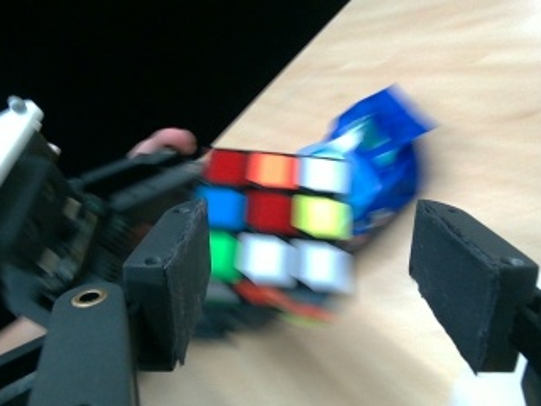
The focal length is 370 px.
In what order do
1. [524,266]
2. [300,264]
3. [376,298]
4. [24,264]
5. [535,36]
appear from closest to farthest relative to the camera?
1. [524,266]
2. [300,264]
3. [24,264]
4. [376,298]
5. [535,36]

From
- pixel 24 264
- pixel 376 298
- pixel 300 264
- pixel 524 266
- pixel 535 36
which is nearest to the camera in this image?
pixel 524 266

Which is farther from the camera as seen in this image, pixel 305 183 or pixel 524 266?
pixel 305 183

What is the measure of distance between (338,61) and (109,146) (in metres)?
0.59

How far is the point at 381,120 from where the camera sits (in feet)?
1.01

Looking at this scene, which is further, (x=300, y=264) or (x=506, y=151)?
(x=506, y=151)

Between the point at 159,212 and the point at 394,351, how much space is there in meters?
0.15

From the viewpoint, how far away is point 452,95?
311 mm

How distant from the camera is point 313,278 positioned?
0.13 meters

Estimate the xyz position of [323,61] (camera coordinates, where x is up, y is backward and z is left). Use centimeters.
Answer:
(19.3, -50.0, -7.3)

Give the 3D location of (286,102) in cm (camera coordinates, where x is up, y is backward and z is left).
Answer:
(13.4, -48.7, -2.2)

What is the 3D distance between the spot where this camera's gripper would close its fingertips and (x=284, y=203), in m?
0.03

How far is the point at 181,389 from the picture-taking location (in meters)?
0.28

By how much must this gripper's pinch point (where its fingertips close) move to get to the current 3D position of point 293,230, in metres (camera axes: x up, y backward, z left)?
(-0.002, -0.022, 0.004)

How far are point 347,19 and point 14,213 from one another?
533 millimetres

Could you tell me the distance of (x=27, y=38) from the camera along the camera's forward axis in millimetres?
737

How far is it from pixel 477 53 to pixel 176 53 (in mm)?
762

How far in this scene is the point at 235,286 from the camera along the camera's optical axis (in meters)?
0.14

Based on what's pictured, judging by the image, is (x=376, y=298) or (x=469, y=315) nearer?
(x=469, y=315)

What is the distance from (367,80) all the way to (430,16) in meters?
0.11

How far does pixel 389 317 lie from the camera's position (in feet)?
0.72

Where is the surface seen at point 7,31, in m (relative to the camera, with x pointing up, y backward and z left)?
(0.331, -0.717, 0.506)

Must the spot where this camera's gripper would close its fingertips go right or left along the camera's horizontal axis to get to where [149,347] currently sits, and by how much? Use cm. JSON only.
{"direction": "left", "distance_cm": 3.7}

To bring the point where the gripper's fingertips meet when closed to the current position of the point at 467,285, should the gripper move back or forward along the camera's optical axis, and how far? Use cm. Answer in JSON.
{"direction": "back", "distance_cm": 4.5}

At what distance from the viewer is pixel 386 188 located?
9.62 inches

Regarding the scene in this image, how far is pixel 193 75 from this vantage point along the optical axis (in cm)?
94.8

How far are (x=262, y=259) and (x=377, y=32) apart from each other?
0.43 meters
